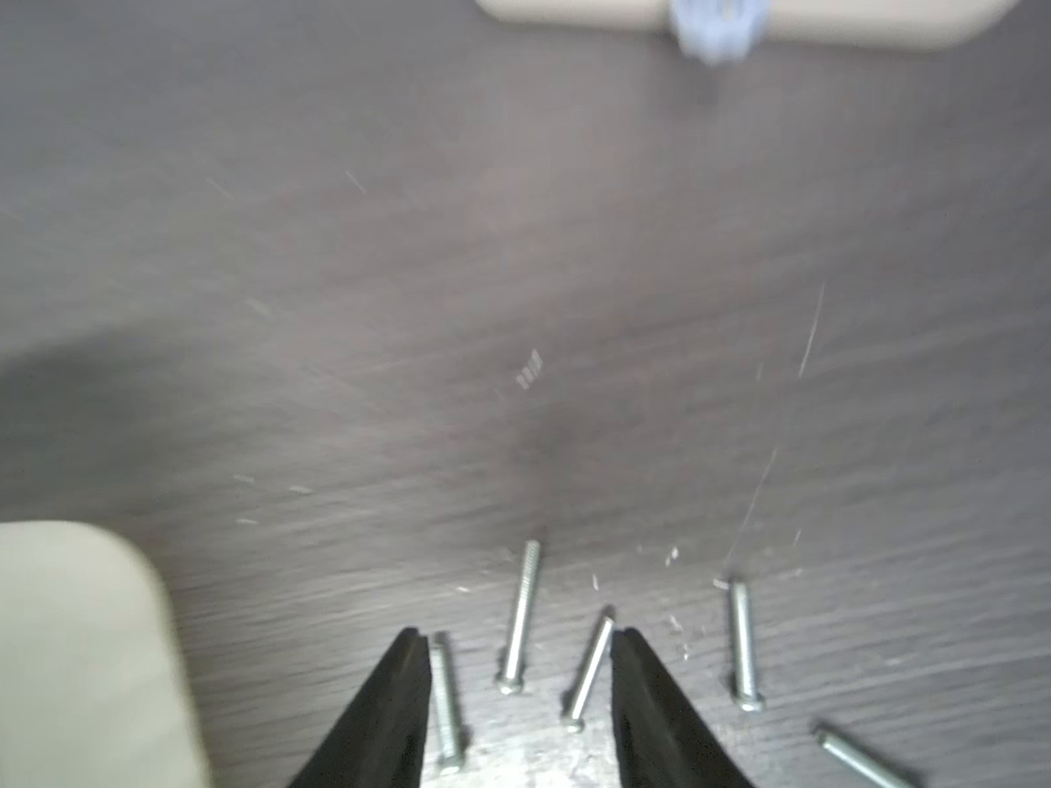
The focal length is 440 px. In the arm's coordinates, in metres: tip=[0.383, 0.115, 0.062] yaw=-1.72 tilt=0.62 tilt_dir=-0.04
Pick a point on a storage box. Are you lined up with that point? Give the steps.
Storage box: at (22, 648)
Going straight down, the gripper lands at: (549, 586)
Offset right in the image ~ -0.184 m
Offset up in the image ~ -0.024 m
Image right, in the arm's axes = (cos(yaw), sin(yaw)) = (cos(-1.72), sin(-1.72)) = (-0.149, -0.989)
Image up, in the arm's axes = (-sin(yaw), cos(yaw)) = (0.989, -0.149)
Move = offset right * image right + offset up * image up = -0.184 * (-0.149, -0.989) + (-0.024) * (0.989, -0.149) = (0.004, 0.186) m
Target = tip + move = (0.383, 0.115) + (0.004, 0.186) = (0.387, 0.301) m
Distance to move = sqrt(0.004**2 + 0.186**2) = 0.186 m
Lined up (within 0.02 m)? 0.186 >= 0.02, so no
